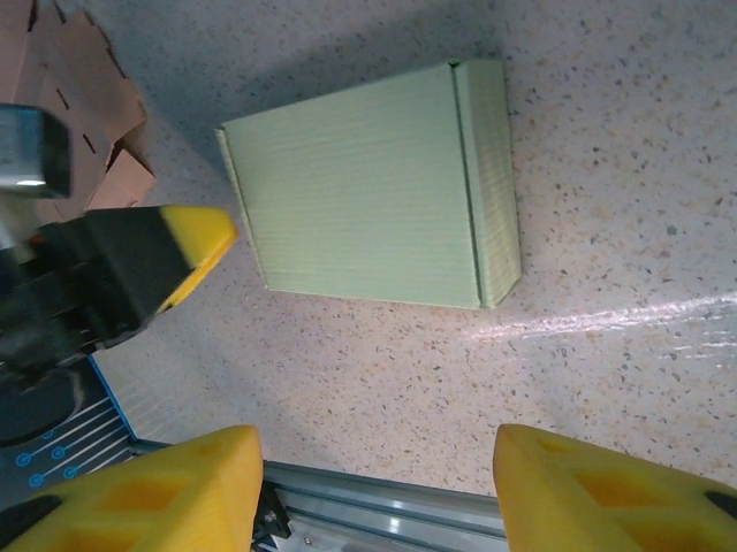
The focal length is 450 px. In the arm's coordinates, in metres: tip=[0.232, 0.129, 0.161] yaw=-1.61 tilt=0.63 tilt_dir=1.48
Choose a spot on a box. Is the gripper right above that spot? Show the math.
Box: pixel (369, 190)
Going straight down, the gripper lands at: (570, 242)
Offset right in the picture: about -0.080 m
Offset up in the picture: about 0.022 m
Picture right, in the arm's axes = (cos(yaw), sin(yaw)) = (cos(-1.61), sin(-1.61)) = (-0.039, -0.999)
Picture up, in the arm's axes = (-sin(yaw), cos(yaw)) = (0.999, -0.039)
Move = offset right * picture right + offset up * picture up = -0.080 * (-0.039, -0.999) + 0.022 * (0.999, -0.039) = (0.025, 0.079) m
New position = tip + move = (0.232, 0.129) + (0.025, 0.079) = (0.257, 0.208) m
Length of the move = sqrt(0.025^2 + 0.079^2) = 0.083 m
Lined up (within 0.02 m)? 0.083 >= 0.02, so no
